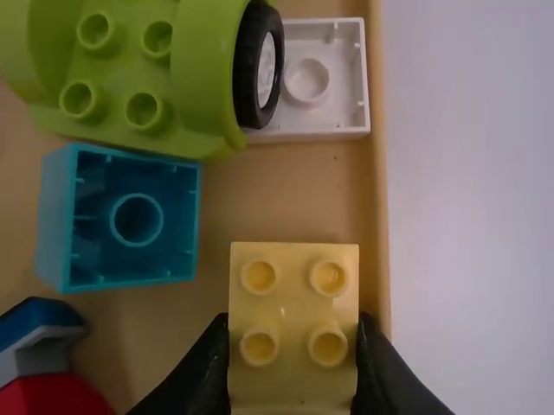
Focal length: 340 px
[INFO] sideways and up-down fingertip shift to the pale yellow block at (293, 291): 0.2 cm right; 1.9 cm up.
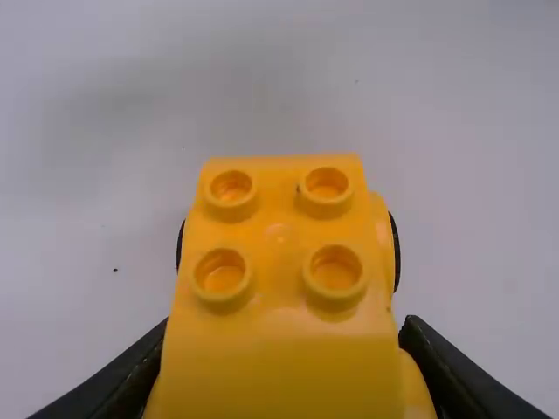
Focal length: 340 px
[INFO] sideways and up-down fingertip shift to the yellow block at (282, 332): 0.1 cm left; 3.1 cm up.
